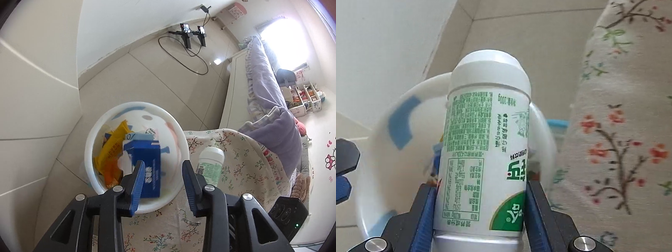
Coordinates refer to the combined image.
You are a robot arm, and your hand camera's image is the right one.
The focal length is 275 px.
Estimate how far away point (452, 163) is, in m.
0.103
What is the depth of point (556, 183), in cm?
15.0
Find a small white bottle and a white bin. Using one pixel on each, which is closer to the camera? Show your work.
Small white bottle: pixel (486, 162), depth ≈ 10.0 cm
White bin: pixel (380, 159), depth ≈ 26.2 cm
Depths: 10.0 < 26.2
Closer to the camera: small white bottle
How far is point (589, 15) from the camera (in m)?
0.578
